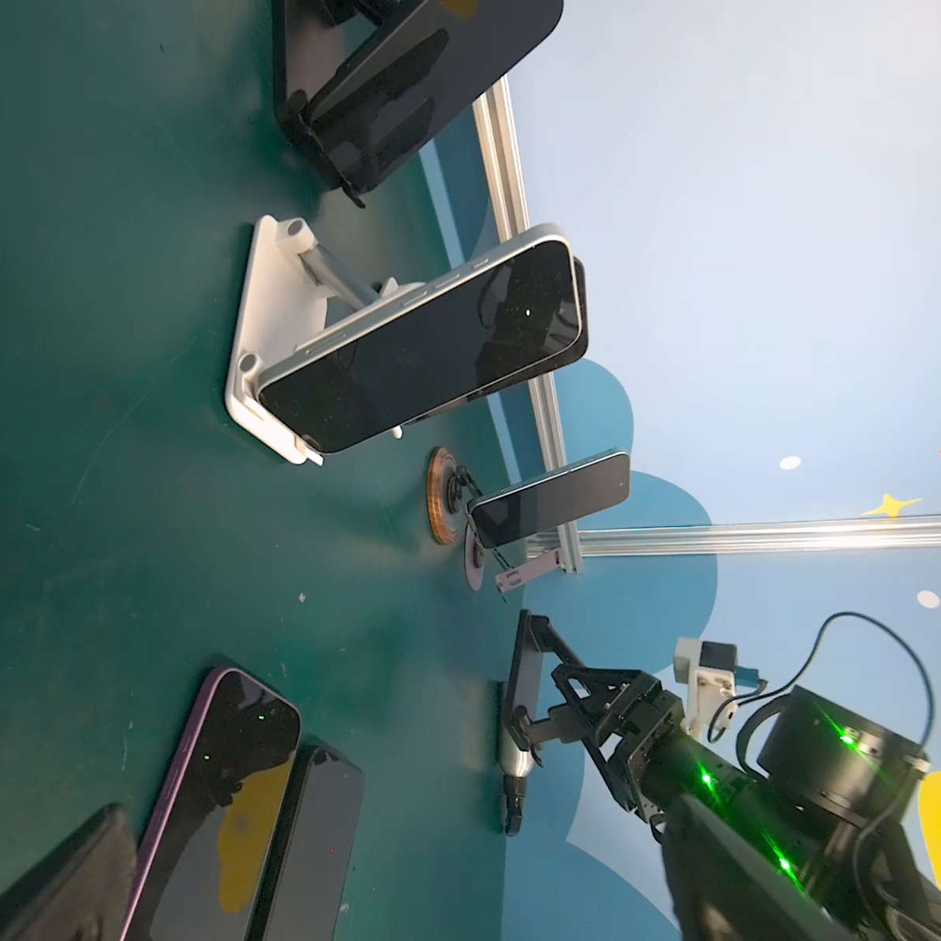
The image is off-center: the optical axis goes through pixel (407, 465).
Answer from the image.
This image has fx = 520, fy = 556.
**Find the displacement vector from the gripper fingertips to the phone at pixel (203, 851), in centimeters, with components along the camera axes, x right, y up, z backward.**
[-7.8, -7.4, -12.0]

